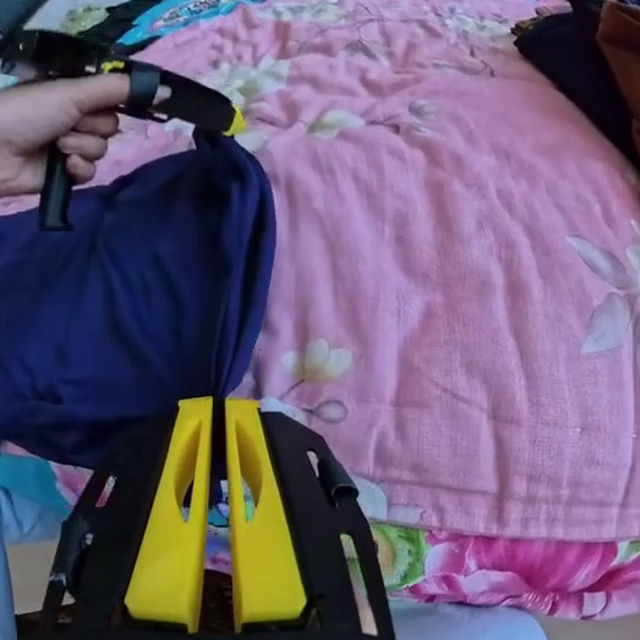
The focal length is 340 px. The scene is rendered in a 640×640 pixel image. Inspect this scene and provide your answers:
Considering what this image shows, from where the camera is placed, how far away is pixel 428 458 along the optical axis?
185 millimetres

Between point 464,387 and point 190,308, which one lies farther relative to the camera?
point 190,308

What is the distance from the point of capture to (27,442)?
22.7 centimetres

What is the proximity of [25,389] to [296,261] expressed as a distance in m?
0.286

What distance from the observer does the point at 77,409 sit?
0.723ft

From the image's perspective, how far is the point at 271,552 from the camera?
0.060 meters

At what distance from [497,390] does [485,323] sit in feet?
0.133

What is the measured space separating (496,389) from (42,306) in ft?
1.317

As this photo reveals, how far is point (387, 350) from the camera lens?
8.30 inches

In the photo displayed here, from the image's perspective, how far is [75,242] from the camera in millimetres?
310

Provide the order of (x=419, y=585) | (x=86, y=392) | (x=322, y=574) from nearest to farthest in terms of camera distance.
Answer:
1. (x=322, y=574)
2. (x=419, y=585)
3. (x=86, y=392)

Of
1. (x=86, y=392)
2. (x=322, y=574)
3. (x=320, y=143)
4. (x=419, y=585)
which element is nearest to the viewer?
(x=322, y=574)

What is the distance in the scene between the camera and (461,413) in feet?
0.622

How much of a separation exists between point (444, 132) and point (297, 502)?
311mm

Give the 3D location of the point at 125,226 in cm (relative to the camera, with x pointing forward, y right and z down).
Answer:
(29.8, -18.2, -10.0)

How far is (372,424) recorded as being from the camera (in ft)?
0.642

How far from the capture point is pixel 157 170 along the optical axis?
0.329 metres

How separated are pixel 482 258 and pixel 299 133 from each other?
0.193 m

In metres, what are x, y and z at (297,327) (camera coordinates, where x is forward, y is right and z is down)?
(0.223, -0.014, 0.004)

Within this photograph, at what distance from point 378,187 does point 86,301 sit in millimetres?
268

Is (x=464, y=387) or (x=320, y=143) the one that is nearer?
(x=464, y=387)

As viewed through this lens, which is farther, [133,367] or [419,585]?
[133,367]

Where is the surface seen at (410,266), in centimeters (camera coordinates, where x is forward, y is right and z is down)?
(23.2, 6.1, -3.6)
